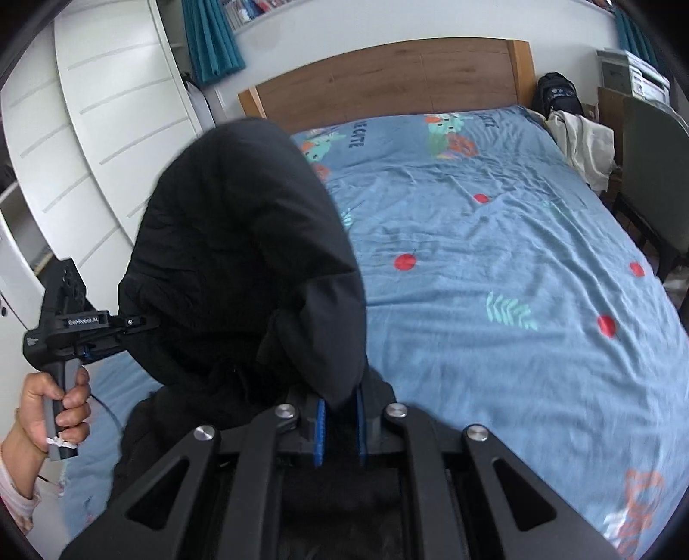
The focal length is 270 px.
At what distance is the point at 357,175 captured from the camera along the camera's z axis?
81.5cm

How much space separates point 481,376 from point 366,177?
69.5 cm

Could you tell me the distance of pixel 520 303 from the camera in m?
0.32

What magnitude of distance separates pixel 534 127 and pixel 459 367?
101.4 centimetres

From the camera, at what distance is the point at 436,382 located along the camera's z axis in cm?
29.4

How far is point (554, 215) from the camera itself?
0.43 m

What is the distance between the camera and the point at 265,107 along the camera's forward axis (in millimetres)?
1168

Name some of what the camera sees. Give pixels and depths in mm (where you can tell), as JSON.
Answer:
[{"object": "backpack", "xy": [558, 95]}, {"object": "beige cloth", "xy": [586, 142]}, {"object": "dark chair", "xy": [655, 181]}, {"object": "blue patterned cover", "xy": [495, 280], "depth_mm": 367}, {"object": "black garment", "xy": [241, 259]}, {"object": "wooden headboard", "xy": [388, 82], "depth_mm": 939}]

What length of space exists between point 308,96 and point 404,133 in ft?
2.00

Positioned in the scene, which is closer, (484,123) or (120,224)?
(484,123)

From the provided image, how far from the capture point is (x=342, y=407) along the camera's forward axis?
0.11 meters

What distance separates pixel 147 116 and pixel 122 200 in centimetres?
45.7

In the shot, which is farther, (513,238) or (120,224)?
(120,224)

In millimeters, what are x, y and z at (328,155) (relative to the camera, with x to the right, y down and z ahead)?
(-49, -525, 942)

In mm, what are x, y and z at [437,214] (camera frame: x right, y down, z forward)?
(211, -163, 534)

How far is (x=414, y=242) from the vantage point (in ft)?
1.61

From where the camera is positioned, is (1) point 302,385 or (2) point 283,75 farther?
(2) point 283,75

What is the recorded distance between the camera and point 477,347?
0.30 metres
